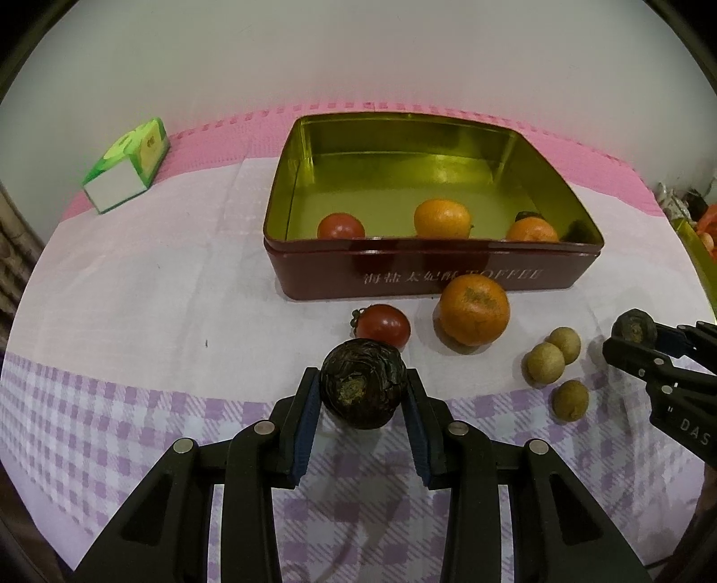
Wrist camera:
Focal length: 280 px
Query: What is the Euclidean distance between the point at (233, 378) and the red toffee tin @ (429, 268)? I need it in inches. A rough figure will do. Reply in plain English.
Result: The Euclidean distance from the point at (233, 378) to the red toffee tin @ (429, 268) measures 5 in.
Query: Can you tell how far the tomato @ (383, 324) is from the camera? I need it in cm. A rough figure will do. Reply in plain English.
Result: Relative to the camera, the tomato @ (383, 324) sits at a depth of 14 cm.
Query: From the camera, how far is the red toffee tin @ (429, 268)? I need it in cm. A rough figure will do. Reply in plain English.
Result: The distance between the lens and the red toffee tin @ (429, 268) is 15 cm.
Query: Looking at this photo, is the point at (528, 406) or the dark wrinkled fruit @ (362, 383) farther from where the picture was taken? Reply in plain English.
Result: Given the point at (528, 406) and the dark wrinkled fruit @ (362, 383), the farther one from the lens is the point at (528, 406).
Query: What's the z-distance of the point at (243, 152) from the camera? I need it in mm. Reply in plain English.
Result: The camera is separated from the point at (243, 152) by 272 mm.
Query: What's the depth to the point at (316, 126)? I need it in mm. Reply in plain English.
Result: In this image, the depth of the point at (316, 126) is roughly 225 mm.
